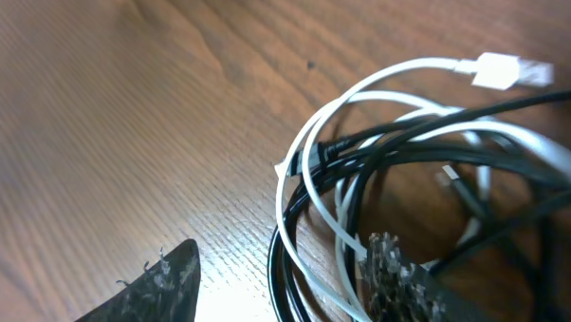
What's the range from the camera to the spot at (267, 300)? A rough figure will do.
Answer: Approx. 15 cm
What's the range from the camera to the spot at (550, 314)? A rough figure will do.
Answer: Approx. 11 cm
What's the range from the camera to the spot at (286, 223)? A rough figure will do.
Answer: Approx. 14 cm
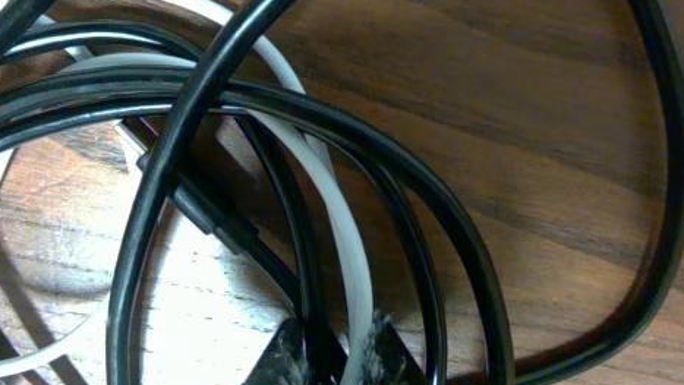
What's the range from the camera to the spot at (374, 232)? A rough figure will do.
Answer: Approx. 10 cm
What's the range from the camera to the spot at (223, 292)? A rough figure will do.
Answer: Approx. 10 cm
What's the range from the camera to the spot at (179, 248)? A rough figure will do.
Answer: Approx. 10 cm
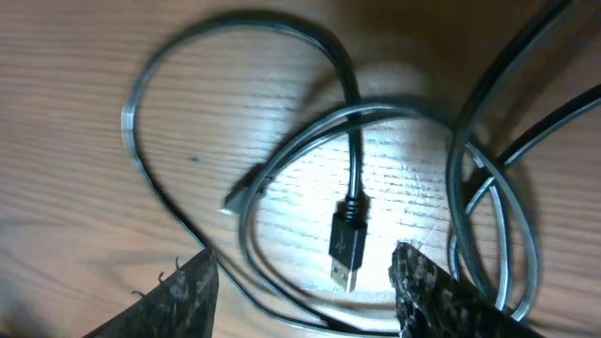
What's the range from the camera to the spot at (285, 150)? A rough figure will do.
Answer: Approx. 13 cm
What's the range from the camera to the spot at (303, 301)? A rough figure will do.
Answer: Approx. 17 cm
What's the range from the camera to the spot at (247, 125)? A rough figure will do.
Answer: Approx. 13 cm
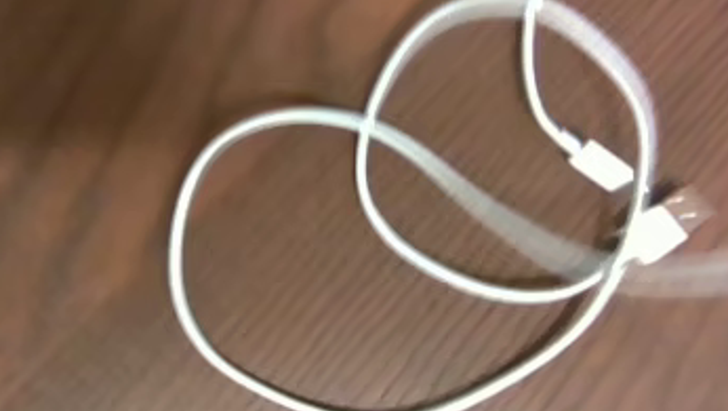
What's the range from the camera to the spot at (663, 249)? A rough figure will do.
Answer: Approx. 24 cm
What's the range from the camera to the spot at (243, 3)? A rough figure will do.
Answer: Approx. 21 cm
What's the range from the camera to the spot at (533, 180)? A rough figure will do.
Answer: Approx. 23 cm
